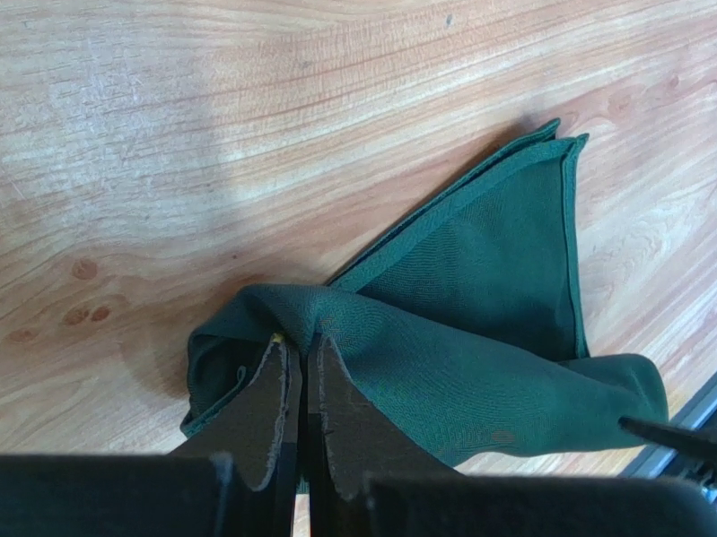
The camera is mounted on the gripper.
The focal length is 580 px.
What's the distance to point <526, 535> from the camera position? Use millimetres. 31 millimetres.
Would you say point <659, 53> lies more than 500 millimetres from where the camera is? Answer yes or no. No.
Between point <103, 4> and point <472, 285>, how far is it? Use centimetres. 15.3 centimetres.
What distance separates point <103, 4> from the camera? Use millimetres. 109 millimetres.
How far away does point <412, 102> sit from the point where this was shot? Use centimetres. 17.3 centimetres.
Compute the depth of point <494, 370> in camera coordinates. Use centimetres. 19.9 centimetres.
